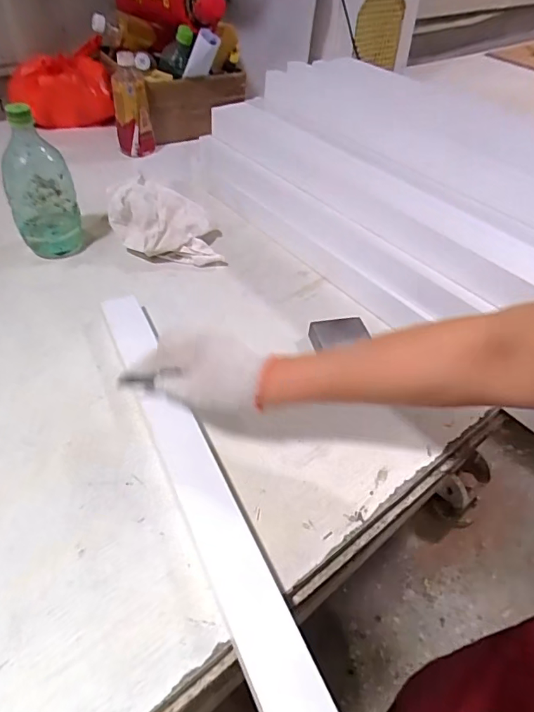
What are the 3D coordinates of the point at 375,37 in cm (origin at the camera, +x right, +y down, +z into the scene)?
(31.9, -93.3, 140.9)

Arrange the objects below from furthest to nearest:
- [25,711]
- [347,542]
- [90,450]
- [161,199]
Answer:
[161,199]
[90,450]
[347,542]
[25,711]

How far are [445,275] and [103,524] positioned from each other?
46.5 centimetres

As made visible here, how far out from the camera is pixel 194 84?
1.046 m

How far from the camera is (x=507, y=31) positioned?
2.150m

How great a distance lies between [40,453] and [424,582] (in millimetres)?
1096

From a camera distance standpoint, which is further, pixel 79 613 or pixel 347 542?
pixel 347 542

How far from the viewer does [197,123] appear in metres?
1.084

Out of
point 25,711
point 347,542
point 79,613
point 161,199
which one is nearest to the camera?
point 25,711

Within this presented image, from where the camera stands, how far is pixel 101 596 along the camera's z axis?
0.394 meters

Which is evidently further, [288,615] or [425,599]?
[425,599]

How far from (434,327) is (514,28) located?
247.5 cm

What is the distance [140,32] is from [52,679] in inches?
47.82

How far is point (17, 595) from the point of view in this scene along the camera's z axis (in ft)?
1.293

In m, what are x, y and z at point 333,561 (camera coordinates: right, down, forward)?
(0.061, 0.188, 0.440)

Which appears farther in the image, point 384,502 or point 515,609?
point 515,609

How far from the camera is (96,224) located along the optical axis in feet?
2.695

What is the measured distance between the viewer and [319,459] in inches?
19.79

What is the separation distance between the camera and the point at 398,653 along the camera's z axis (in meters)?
1.128

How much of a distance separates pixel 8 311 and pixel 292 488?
18.06 inches

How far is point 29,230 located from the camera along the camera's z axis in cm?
70.8

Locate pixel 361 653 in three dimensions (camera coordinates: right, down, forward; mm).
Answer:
(220, 693, 1122)

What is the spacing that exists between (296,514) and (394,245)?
364 millimetres
